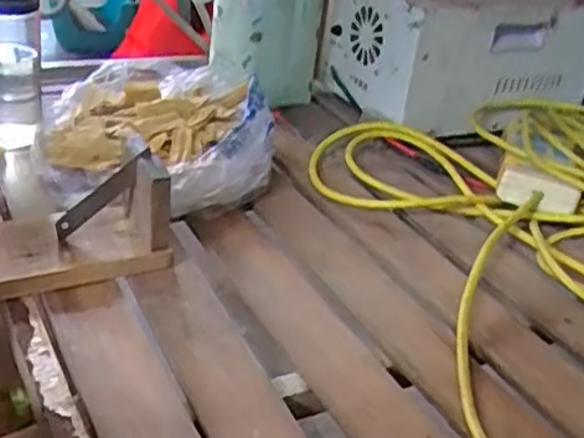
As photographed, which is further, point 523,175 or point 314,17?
point 314,17

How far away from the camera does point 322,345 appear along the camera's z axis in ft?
1.886

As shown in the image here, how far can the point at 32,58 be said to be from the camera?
2.632 ft

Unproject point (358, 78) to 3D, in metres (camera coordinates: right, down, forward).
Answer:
(0.088, -0.183, 0.991)

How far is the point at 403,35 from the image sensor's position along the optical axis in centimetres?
90.3

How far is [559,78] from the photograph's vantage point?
1004 mm

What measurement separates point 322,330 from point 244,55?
1.553ft

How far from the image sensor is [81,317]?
56.9 cm

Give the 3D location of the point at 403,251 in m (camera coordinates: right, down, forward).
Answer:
(0.106, 0.030, 0.731)

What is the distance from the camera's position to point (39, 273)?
582 mm

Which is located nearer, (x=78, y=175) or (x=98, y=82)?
(x=78, y=175)

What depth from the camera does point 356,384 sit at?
0.537m

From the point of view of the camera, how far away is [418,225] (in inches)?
30.54

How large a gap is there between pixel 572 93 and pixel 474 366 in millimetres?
573

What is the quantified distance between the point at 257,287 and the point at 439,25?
41.3cm

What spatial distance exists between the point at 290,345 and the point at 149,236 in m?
0.145

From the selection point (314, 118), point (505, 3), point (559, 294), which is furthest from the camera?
point (314, 118)

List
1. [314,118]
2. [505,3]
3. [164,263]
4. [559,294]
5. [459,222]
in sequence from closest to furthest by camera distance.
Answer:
[164,263], [559,294], [459,222], [505,3], [314,118]

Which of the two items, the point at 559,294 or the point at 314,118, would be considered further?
the point at 314,118

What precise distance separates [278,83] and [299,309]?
461 millimetres

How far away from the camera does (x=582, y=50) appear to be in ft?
3.300

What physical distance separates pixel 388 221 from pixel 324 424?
1.138 ft

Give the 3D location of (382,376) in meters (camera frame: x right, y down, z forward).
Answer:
(0.065, 0.113, 0.557)
